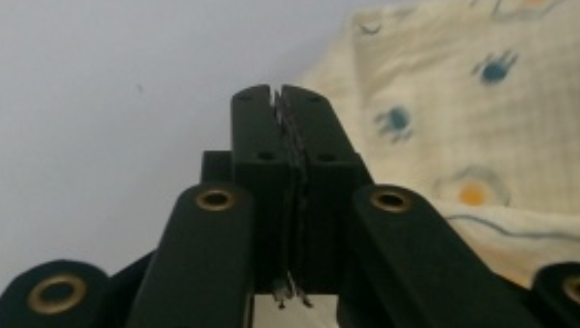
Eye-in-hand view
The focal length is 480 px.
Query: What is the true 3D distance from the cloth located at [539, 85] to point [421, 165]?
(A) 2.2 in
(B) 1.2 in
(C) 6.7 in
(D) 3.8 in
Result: (A)
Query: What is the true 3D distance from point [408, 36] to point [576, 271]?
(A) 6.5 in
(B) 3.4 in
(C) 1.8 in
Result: (A)
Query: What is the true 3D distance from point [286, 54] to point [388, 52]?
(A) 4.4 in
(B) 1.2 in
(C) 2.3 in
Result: (C)
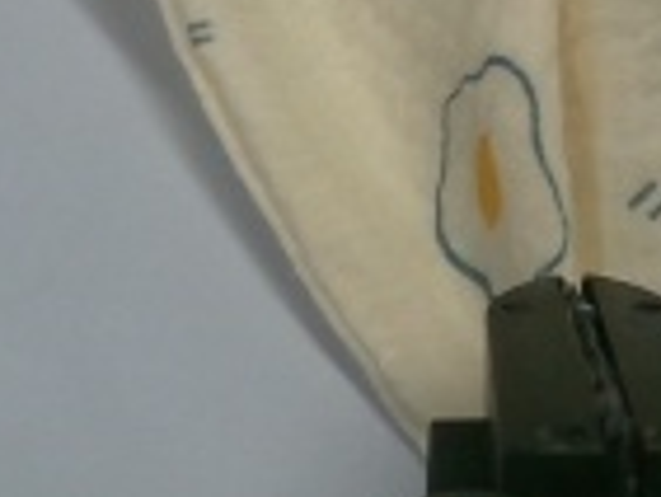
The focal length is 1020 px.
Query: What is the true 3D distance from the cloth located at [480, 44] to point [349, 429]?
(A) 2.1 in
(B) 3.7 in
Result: (A)
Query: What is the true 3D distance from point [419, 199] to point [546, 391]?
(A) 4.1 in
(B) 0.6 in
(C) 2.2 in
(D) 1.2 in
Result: (C)
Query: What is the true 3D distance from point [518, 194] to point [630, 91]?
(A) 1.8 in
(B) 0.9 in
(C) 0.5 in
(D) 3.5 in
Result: (B)
